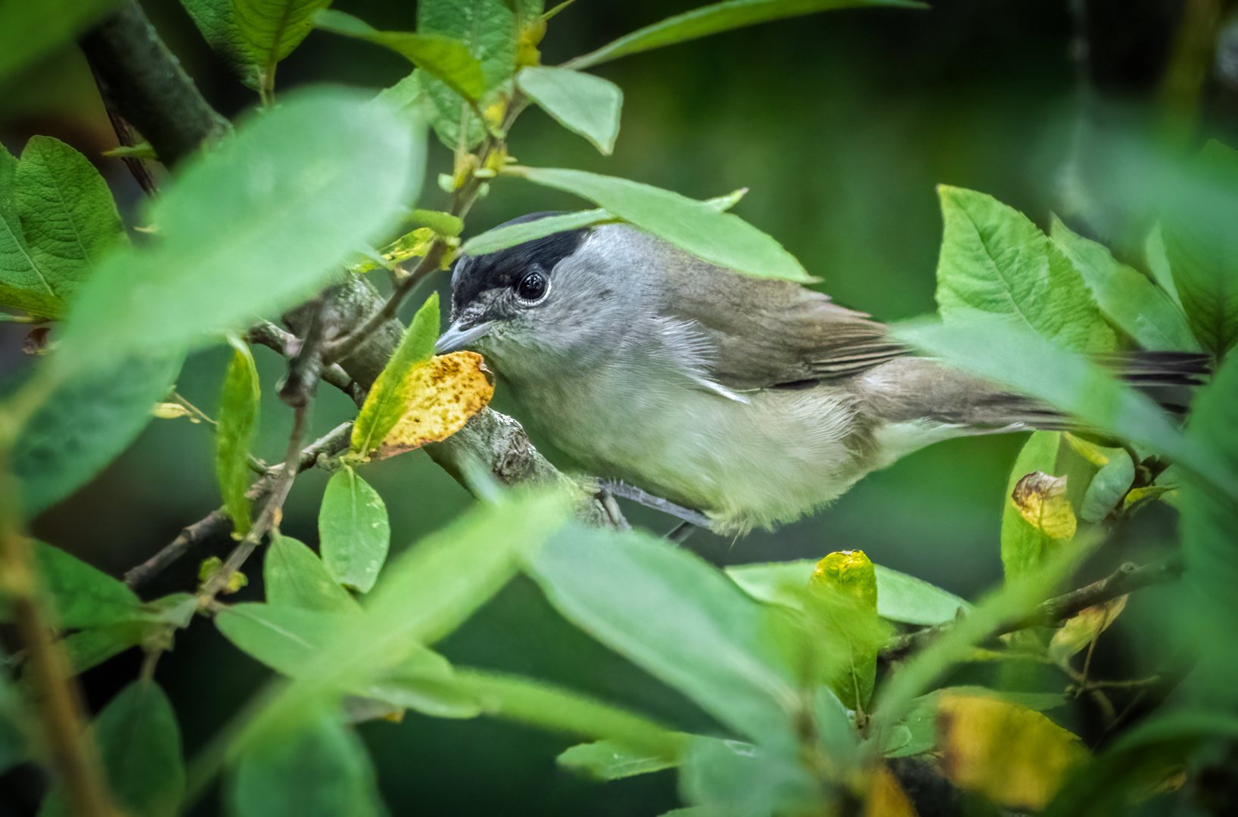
From the image, the width of the thin twig at (x=1057, y=604) is estimated at 0.2 inches.
Tip to tip, the green leaf at (x=251, y=228) measures about 2.2 inches.
Straight-line distance, the green leaf at (x=251, y=228) to the thin twig at (x=1057, y=604): 7.0 inches.
The camera is separated from the thin twig at (x=1057, y=604) by 8.7 inches.
